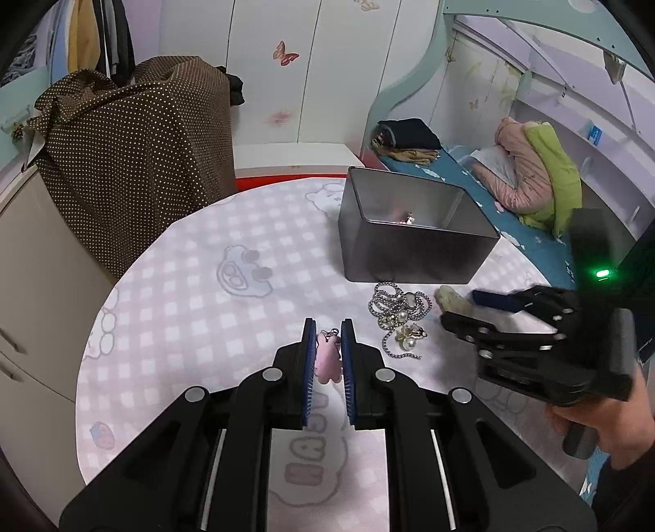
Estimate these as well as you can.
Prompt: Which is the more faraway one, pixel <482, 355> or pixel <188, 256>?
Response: pixel <188, 256>

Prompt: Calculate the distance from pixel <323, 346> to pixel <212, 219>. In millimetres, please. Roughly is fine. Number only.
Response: 206

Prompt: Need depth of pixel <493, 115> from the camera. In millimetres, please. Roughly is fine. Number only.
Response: 1276

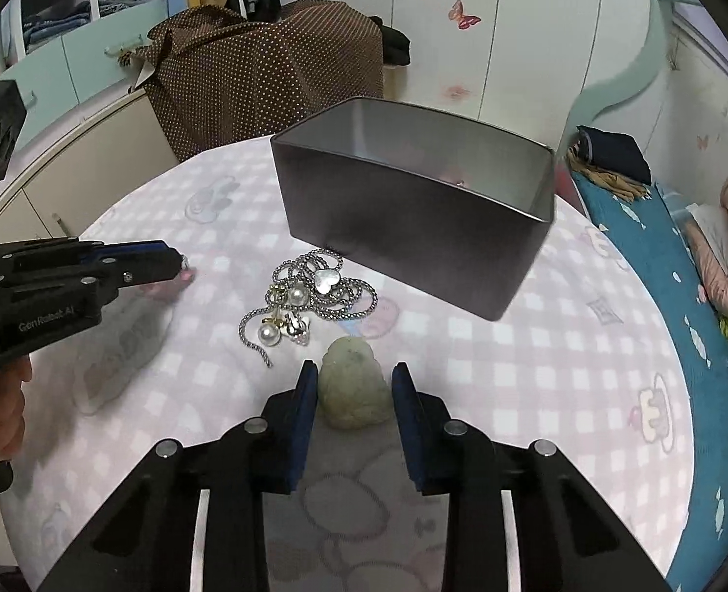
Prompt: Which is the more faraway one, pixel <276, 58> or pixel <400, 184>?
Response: pixel <276, 58>

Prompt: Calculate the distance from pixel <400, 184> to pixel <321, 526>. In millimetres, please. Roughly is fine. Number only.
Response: 143

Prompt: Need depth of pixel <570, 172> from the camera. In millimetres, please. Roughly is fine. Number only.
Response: 865

